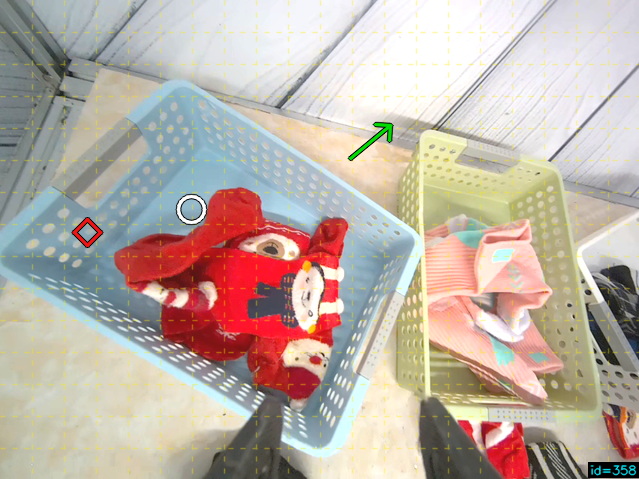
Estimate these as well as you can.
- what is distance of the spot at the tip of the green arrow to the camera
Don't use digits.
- Forty-one centimetres
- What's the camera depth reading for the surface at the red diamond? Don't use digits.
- Twenty-seven centimetres
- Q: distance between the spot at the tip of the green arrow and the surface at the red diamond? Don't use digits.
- Thirty-nine centimetres
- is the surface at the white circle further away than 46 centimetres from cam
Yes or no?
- No
